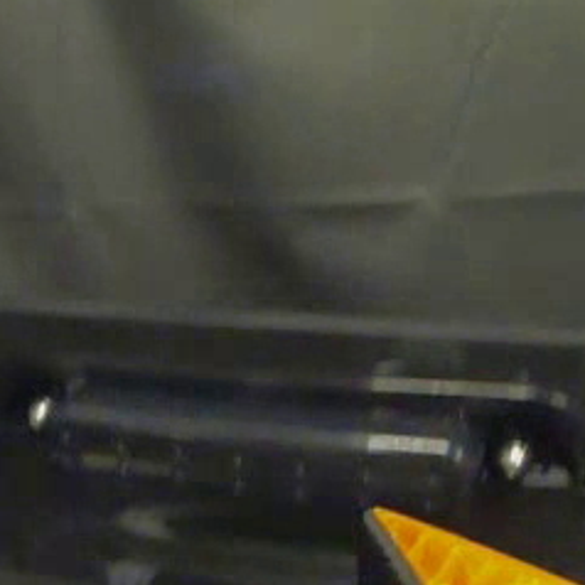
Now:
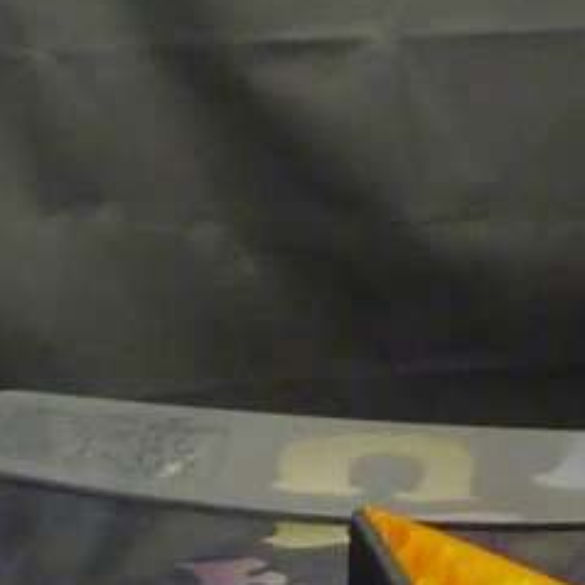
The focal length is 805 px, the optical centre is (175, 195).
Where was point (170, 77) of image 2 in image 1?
[211, 233]
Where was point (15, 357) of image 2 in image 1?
hidden
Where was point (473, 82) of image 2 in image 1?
[529, 241]
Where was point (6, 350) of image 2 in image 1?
hidden
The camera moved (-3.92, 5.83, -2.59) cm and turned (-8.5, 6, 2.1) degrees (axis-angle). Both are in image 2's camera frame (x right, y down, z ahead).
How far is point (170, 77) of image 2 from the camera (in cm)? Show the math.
Match in image 1: (211, 233)
Lens distortion: too large to triangulate
Depth: about 73.8 cm
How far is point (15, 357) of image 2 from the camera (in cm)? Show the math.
Match in image 1: hidden, so can't triangulate
Depth: about 78.3 cm
